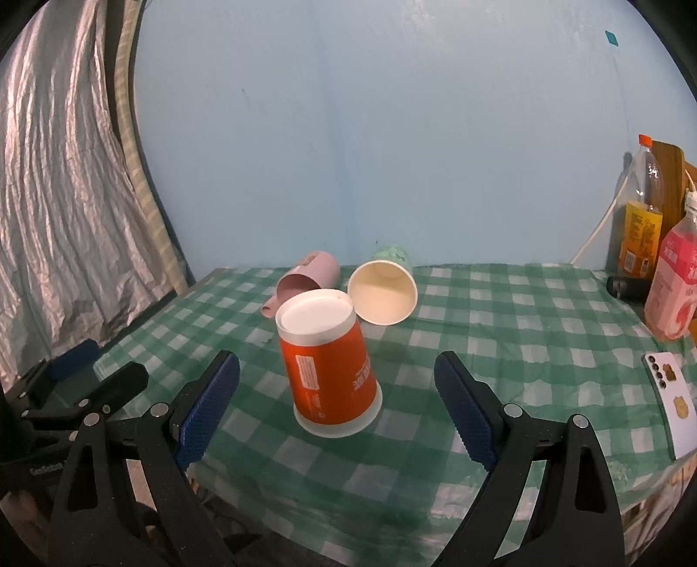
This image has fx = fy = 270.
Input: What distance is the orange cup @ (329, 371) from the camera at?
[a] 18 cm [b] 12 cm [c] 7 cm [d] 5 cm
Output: a
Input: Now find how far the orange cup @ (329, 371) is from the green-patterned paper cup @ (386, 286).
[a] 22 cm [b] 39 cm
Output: a
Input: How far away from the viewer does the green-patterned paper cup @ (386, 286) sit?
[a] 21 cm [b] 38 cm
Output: b
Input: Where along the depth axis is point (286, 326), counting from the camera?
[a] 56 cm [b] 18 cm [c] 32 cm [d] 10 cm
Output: b
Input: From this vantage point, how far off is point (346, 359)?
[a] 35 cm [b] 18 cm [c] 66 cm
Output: b
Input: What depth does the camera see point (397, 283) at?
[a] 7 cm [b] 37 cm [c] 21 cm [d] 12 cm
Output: b
